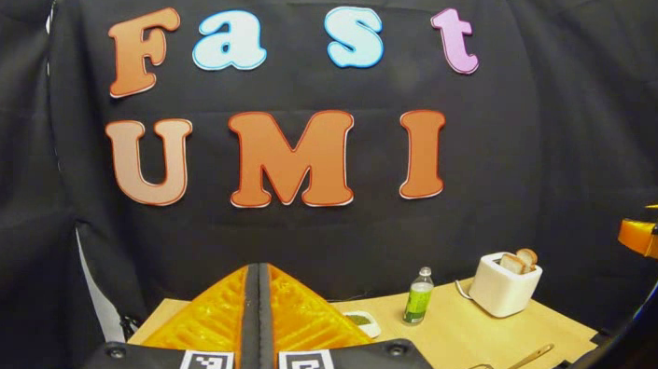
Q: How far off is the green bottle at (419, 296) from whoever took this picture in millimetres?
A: around 735 millimetres
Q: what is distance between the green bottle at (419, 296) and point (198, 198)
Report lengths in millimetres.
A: around 720 millimetres
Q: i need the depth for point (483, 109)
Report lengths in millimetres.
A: around 957 millimetres
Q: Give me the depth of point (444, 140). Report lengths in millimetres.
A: around 934 millimetres
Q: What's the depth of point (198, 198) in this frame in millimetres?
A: around 847 millimetres
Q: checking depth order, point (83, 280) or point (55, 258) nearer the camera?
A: point (55, 258)
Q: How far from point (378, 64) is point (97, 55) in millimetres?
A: around 988 millimetres
